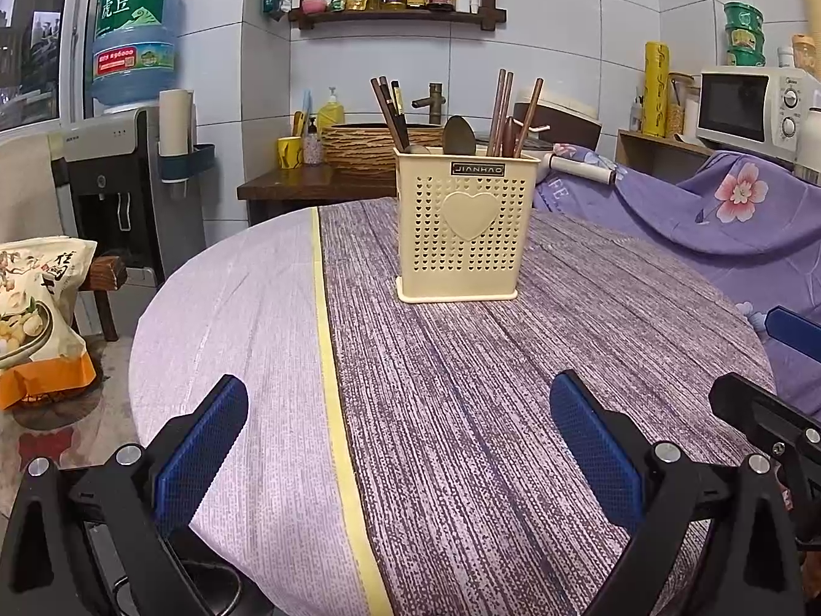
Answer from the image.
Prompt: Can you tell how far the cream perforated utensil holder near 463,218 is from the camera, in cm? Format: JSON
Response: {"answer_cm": 36.1}

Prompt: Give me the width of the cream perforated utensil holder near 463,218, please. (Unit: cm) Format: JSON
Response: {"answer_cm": 13.2}

